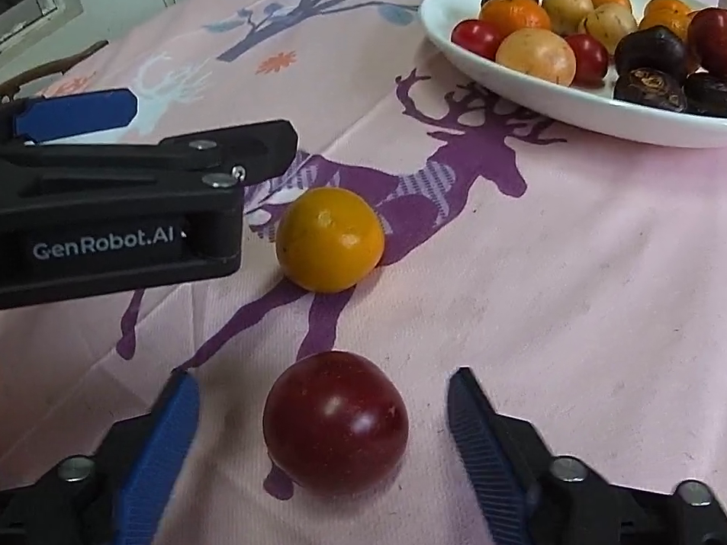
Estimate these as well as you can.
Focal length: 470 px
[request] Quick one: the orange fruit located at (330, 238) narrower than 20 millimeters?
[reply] nope
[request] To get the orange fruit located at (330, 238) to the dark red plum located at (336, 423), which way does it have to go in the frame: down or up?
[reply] down
